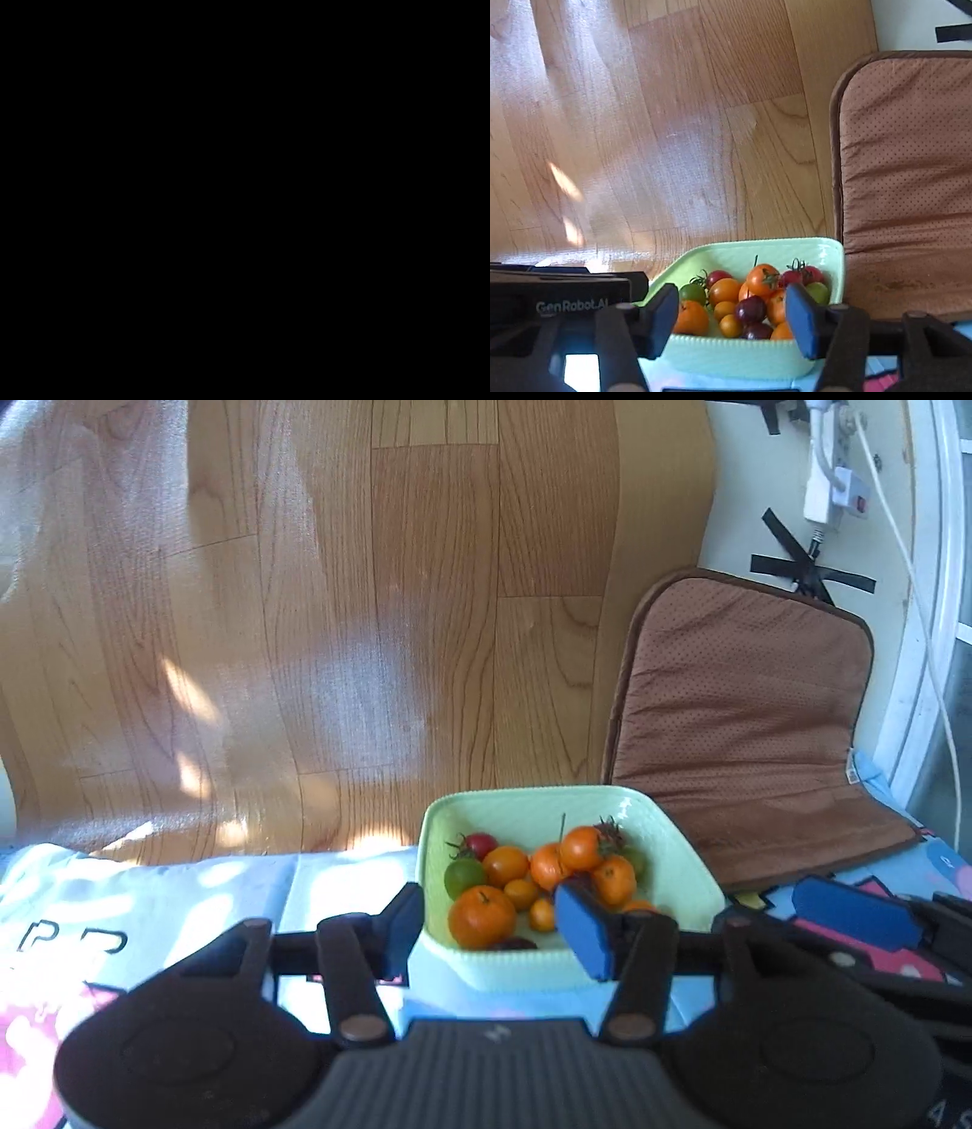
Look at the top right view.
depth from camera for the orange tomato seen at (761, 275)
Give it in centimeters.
29.9 centimeters
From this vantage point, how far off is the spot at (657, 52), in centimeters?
37.5 centimeters
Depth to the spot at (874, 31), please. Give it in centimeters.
32.3 centimeters
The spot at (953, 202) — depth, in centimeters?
35.6 centimeters
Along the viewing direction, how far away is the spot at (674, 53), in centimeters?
37.1 centimeters
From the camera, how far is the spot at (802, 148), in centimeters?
40.1 centimeters
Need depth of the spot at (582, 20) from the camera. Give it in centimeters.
38.7 centimeters
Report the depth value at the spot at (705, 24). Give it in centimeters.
35.0 centimeters
